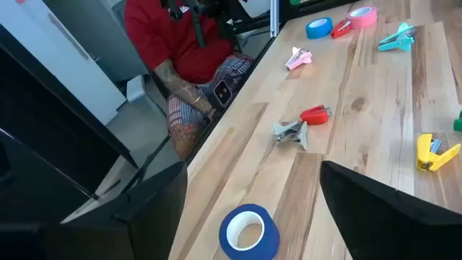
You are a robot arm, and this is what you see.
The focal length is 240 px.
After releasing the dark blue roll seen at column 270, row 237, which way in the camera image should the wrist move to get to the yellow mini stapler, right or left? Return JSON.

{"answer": "right"}

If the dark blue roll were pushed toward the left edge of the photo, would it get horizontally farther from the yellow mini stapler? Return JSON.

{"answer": "yes"}

